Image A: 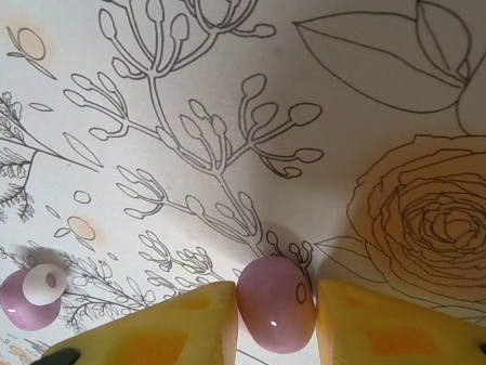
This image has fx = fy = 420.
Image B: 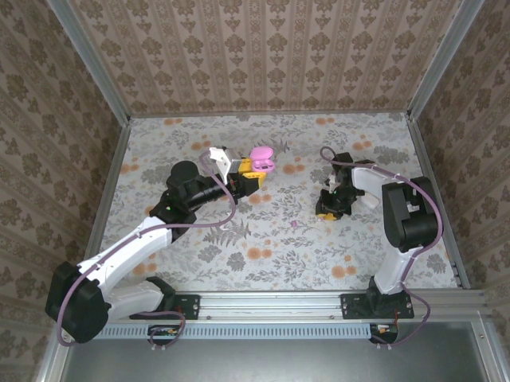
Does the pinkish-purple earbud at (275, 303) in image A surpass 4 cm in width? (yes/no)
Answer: no
